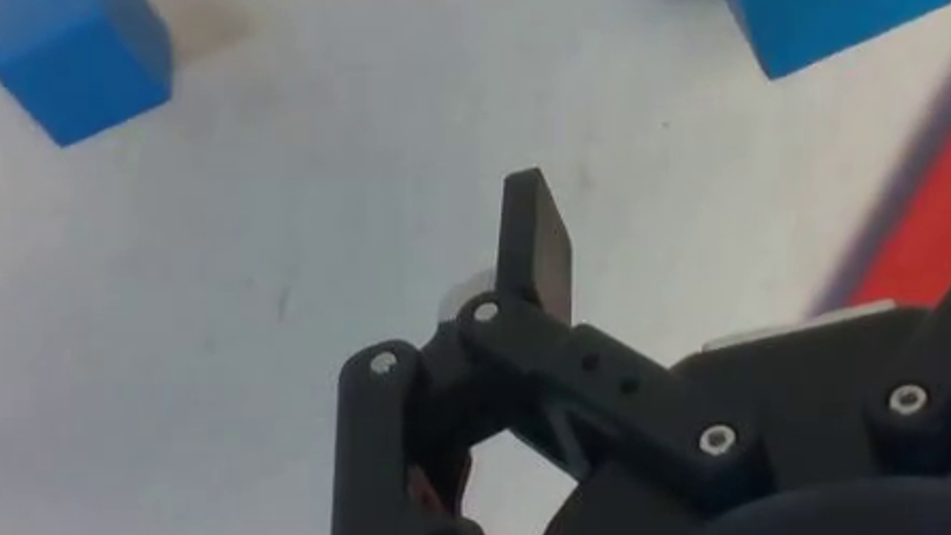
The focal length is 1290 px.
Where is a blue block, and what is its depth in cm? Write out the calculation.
Location: (77, 45)
Opposite edges: (4, 84), (152, 9)
Size in the image = sqrt((152 - 4)^2 + (84 - 9)^2) = 166 px
Real size: about 3.9 cm
Depth = focal length * real size / size in the image = 1290 * 3.9 / 166 = 30.3 cm
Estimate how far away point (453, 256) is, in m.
0.395
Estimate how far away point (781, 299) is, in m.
0.436
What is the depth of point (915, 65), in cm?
37.5
